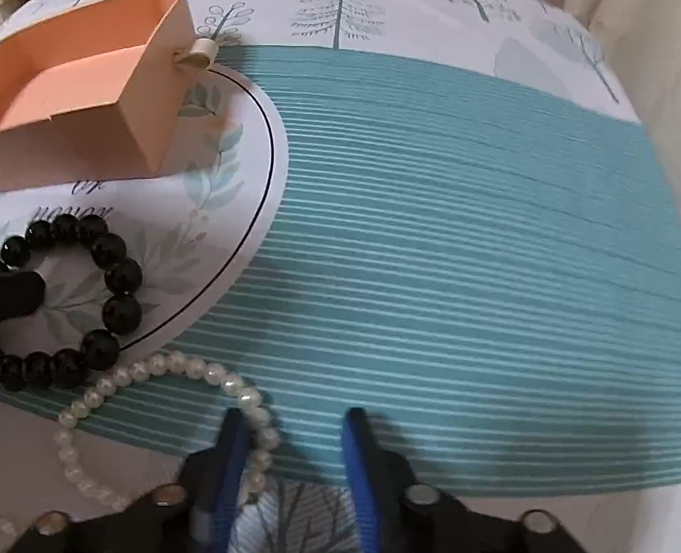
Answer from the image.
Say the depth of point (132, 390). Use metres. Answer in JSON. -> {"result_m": 0.126}
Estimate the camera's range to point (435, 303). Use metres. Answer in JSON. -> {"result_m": 0.148}
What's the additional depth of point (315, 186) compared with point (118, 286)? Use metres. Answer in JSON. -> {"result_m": 0.035}
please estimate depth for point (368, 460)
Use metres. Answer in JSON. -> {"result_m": 0.089}
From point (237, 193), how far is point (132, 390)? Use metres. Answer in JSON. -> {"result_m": 0.092}
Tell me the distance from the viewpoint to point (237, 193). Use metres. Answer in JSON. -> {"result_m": 0.164}
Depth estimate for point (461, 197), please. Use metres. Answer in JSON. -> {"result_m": 0.170}
